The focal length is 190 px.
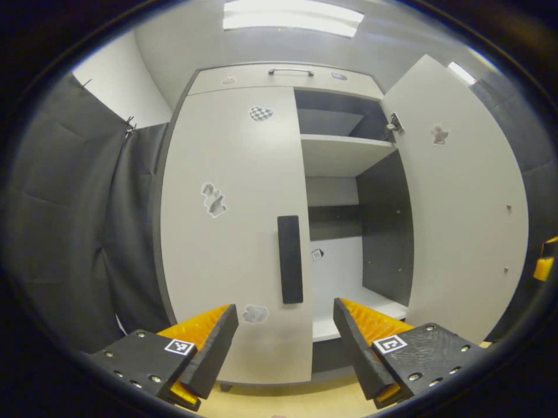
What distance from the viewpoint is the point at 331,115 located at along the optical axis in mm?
494

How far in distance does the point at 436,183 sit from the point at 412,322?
1.238ft

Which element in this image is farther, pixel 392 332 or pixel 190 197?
pixel 190 197

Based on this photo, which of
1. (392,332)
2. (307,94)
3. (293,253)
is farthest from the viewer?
(307,94)

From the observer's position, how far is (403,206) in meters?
0.390

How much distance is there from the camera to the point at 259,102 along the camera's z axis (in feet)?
1.201

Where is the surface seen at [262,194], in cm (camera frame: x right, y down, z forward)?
(-2.9, -3.0, 32.6)

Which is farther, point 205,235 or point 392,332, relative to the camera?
point 205,235

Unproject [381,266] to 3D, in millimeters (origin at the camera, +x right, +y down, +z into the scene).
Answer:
(316, 200, 487)

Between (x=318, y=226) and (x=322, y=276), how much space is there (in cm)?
20.0

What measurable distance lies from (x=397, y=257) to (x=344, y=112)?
501mm

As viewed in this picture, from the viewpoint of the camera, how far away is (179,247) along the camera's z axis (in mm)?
302

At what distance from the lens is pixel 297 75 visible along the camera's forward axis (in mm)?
392

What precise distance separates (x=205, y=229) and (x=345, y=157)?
1.328ft

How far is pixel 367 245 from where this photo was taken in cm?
57.6

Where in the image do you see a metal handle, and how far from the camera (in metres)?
(291, 71), 0.396 metres

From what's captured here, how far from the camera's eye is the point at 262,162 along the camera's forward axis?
13.26 inches

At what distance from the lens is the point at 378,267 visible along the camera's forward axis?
0.503 metres
